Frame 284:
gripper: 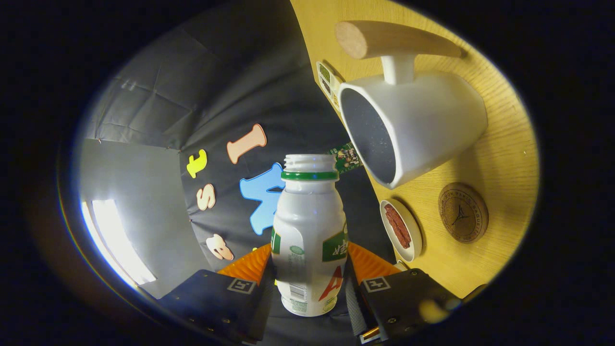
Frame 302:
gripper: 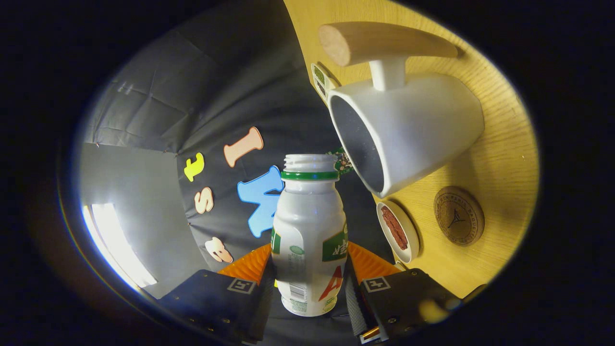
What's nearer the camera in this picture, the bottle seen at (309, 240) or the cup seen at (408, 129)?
The cup is closer to the camera.
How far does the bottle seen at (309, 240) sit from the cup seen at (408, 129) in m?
Just about 0.089 m.
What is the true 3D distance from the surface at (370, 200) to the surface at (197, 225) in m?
Close to 1.159 m.
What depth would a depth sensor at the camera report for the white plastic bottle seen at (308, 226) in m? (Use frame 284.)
The camera is 0.091 m from the white plastic bottle seen at (308, 226).
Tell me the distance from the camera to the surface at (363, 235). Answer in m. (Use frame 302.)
About 0.656 m.
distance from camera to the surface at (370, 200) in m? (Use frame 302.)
Around 0.666 m.
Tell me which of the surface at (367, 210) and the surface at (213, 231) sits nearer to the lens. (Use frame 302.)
the surface at (367, 210)
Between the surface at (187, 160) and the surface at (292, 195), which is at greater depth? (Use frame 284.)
the surface at (187, 160)
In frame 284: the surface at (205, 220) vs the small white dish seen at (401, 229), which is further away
The surface at (205, 220) is further.
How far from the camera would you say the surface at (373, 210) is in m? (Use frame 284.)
Roughly 0.656 m.
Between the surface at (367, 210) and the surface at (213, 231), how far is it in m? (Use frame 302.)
Somewhere around 0.955 m.
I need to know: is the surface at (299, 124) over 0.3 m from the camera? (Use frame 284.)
Yes
